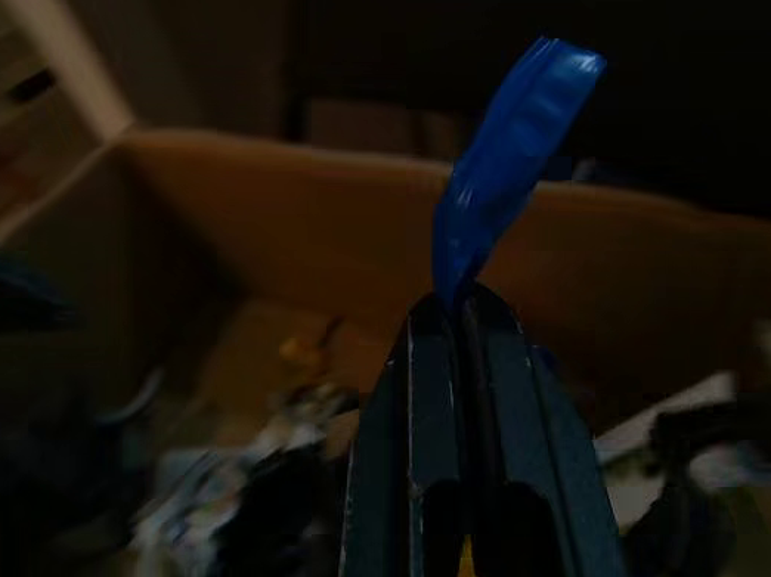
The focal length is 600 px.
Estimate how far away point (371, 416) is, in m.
0.079
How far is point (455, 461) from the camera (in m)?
0.069
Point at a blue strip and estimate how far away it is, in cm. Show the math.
Position in the image: (513, 161)
Edge pixels: (434, 278), (571, 45)
Apparent size = √((571 − 434)² + (278 − 45)²) = 270 px
Real size ≈ 4.6 cm
Depth = focal length × real size ÷ apparent size = 600 × 4.6 ÷ 270 = 10.2 cm
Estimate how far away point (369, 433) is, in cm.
7.7
